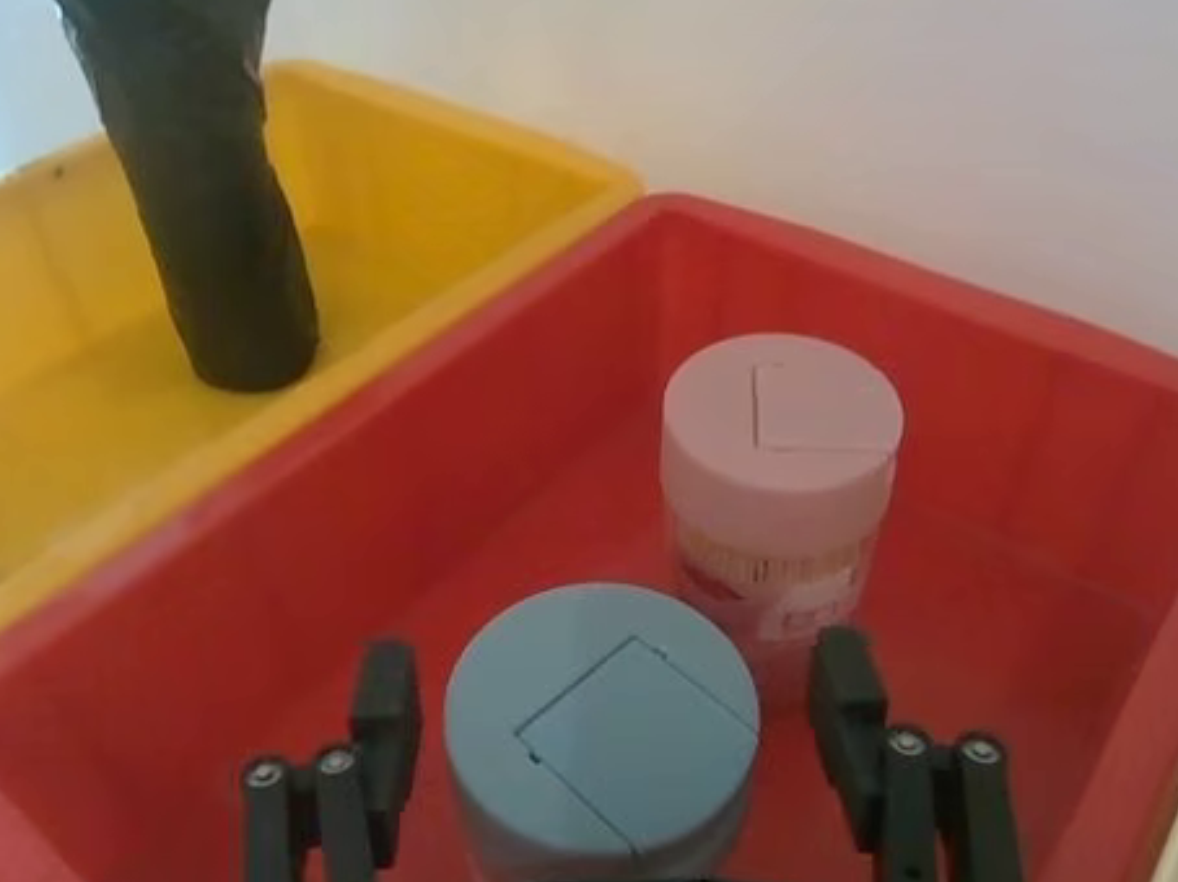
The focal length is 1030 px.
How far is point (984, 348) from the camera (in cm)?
25.7
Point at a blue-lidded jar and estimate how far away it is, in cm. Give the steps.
Pixel: (598, 727)
Opposite edges: (444, 736), (758, 725)
Span in pixels = √((758 - 444)² + (736 - 725)²) = 314 px
True span ≈ 4.8 cm
Depth = focal length × true span / span in pixels = 1030 × 4.8 / 314 = 15.7 cm
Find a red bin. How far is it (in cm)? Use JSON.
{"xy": [1083, 566], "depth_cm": 27.1}
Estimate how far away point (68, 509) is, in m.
0.319
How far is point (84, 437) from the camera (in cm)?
34.2
